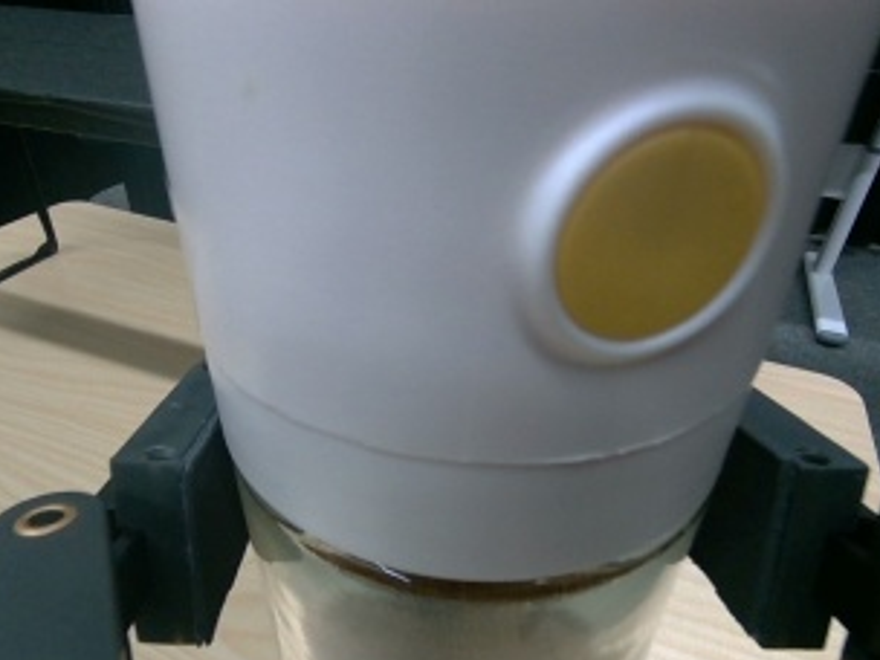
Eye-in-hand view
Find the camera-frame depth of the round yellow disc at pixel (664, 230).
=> about 0.046 m
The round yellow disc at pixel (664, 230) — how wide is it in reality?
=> about 0.018 m
